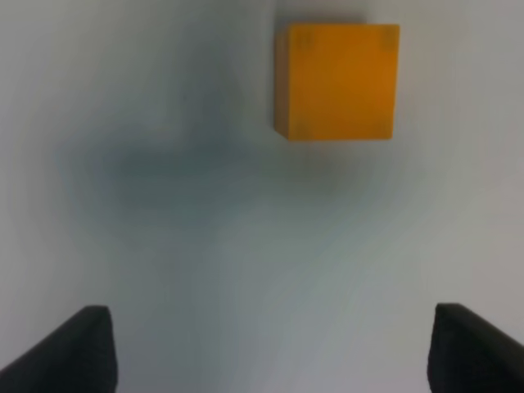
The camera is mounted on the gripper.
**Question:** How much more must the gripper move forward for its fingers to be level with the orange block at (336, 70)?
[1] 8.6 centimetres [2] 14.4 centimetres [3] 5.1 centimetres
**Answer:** 1

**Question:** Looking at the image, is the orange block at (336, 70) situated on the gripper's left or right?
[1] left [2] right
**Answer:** 2

